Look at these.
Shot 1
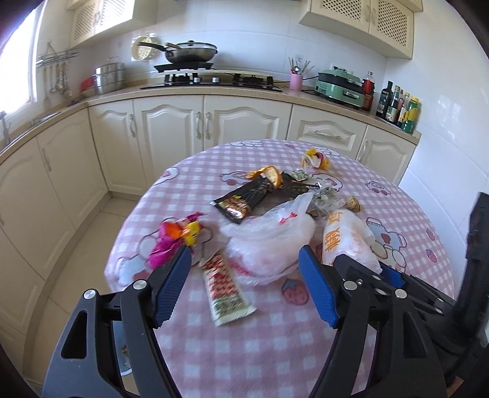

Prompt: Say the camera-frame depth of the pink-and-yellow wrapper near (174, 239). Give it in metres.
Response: 0.169 m

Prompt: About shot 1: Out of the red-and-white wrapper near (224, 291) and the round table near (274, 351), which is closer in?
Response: The round table

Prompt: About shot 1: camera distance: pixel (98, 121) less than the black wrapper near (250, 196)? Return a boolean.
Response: False

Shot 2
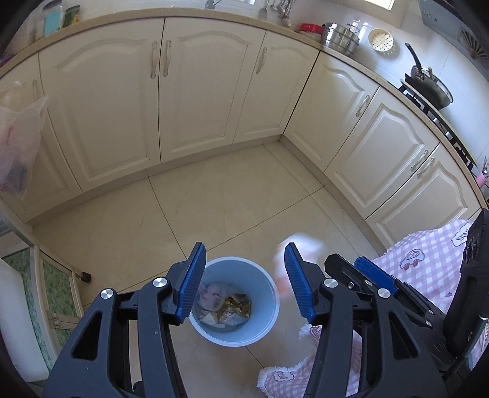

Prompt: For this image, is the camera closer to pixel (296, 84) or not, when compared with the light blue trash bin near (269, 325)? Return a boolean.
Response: False

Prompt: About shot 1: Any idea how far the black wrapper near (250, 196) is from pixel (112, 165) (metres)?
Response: 1.218 m

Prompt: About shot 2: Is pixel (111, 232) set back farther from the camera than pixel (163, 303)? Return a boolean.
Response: True

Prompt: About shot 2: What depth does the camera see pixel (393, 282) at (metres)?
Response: 0.122 m

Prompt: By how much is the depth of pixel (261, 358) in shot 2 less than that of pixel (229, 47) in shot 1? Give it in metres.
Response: 0.491 m

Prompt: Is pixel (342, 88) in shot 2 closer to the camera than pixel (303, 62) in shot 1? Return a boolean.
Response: True

